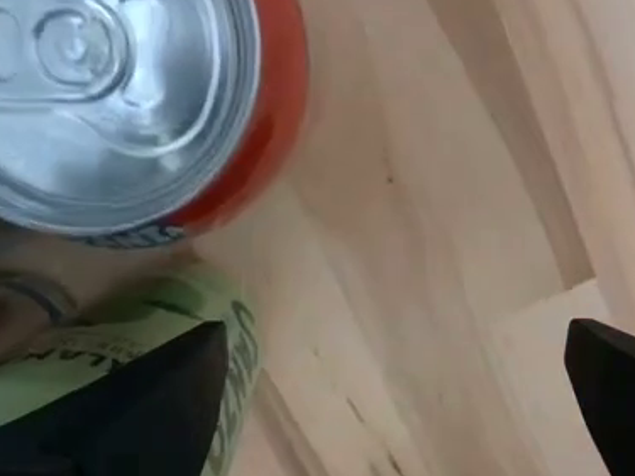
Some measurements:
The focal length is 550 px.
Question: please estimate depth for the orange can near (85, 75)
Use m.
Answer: roughly 0.083 m

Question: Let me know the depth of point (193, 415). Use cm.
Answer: roughly 9.0 cm

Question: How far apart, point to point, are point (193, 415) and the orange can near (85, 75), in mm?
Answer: roughly 55 mm

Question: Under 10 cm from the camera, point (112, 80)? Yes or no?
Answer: yes

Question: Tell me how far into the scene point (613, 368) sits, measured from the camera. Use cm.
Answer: roughly 8.7 cm

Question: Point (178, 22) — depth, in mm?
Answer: roughly 82 mm

